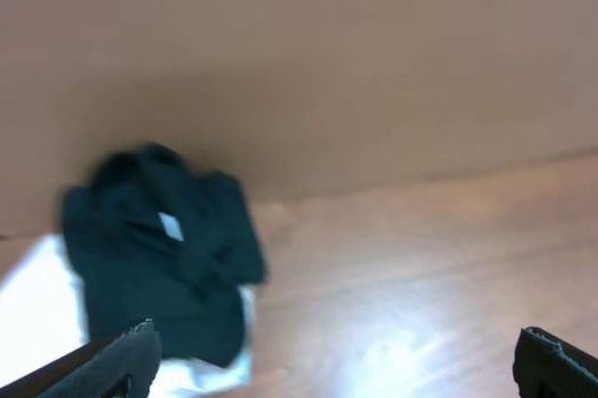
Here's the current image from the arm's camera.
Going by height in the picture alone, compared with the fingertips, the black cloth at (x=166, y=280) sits higher.
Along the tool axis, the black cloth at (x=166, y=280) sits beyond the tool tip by 23.5 centimetres.
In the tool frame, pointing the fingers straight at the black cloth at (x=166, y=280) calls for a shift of 17.5 centimetres left and 15.9 centimetres down.
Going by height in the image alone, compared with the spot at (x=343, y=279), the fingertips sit lower.
